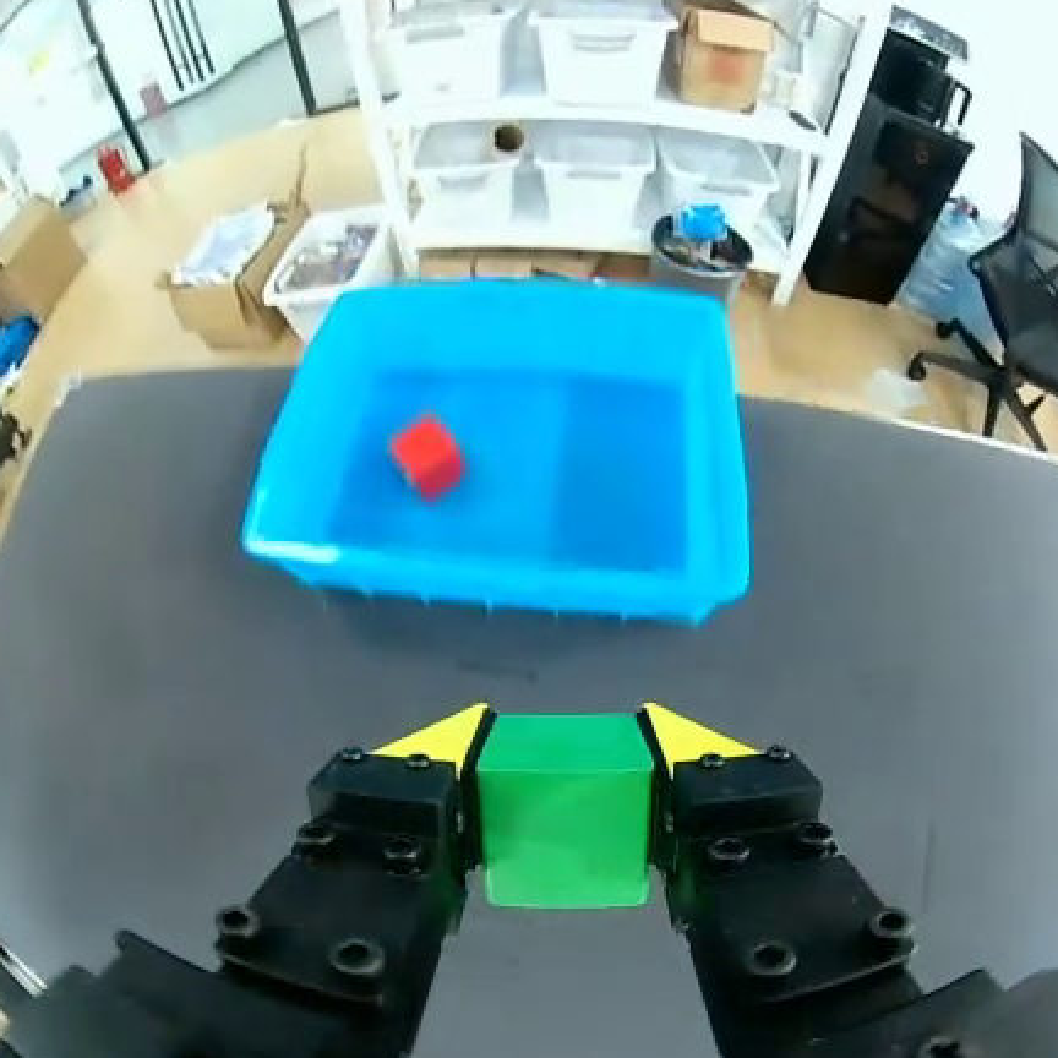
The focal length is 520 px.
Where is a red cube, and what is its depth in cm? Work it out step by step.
Location: (424, 449)
Edge pixels: (408, 427), (449, 489)
Size in pixels = √((449 - 408)² + (489 - 427)²) = 74 px
Real size ≈ 4.0 cm
Depth = focal length · real size / size in pixels = 520 · 4.0 / 74 = 28.1 cm
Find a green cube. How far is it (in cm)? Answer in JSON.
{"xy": [559, 780], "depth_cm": 8.4}
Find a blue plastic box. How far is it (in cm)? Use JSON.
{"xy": [586, 395], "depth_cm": 31.1}
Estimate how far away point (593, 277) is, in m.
1.330
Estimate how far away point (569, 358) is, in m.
0.304
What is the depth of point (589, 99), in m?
0.825
